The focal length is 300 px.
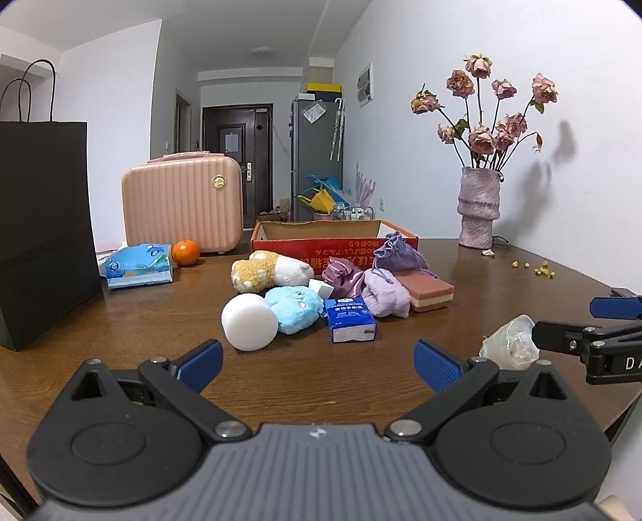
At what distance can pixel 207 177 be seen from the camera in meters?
0.641

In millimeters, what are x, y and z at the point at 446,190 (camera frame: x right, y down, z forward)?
(611, -373, 1325)

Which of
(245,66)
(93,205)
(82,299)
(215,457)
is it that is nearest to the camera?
(215,457)

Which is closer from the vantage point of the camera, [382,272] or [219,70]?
[382,272]

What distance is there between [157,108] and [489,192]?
120.30 inches

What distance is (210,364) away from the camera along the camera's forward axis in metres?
0.123

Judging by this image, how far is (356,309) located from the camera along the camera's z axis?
37.2cm

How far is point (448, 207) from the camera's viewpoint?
1.322m

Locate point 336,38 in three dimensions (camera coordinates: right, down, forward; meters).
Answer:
(0.197, -2.637, 2.695)

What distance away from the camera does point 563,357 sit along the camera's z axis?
278 mm

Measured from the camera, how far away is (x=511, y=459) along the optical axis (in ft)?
0.137

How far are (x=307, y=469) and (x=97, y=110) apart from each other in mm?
3445

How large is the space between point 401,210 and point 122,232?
8.585 ft

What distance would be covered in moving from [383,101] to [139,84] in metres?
2.308

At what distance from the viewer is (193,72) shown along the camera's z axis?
138.22 inches

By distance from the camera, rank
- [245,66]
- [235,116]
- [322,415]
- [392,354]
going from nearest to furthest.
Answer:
[322,415] < [392,354] < [245,66] < [235,116]

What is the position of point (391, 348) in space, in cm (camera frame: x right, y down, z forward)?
(8.4, 9.4, 33.5)

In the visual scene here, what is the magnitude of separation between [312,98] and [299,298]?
3197mm

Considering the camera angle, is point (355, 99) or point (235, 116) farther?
point (235, 116)

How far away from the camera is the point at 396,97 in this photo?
172.7 centimetres

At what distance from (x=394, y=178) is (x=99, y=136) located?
2819 mm

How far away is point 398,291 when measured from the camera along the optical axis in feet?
1.315

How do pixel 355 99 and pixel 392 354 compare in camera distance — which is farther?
pixel 355 99
